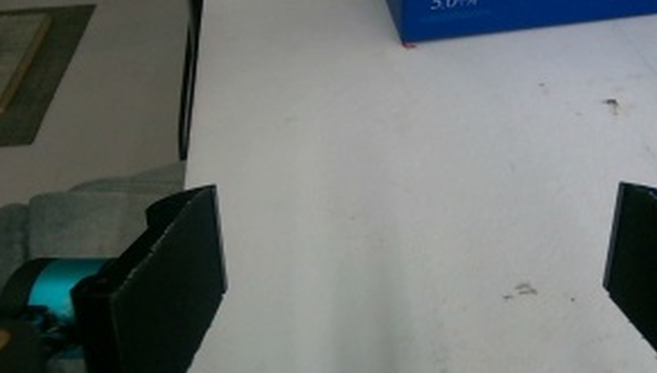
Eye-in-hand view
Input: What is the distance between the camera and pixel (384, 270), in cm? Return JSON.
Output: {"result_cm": 24.0}
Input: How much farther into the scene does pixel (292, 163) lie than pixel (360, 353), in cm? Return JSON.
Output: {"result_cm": 7.0}
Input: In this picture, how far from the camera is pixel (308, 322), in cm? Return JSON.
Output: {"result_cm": 22.8}
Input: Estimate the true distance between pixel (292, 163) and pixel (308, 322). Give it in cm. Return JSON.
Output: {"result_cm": 9.6}
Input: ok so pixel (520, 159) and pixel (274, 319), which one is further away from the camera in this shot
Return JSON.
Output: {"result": "pixel (520, 159)"}
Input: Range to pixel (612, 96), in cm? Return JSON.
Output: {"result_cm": 29.7}
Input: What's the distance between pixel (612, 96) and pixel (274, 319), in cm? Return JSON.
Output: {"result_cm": 24.6}
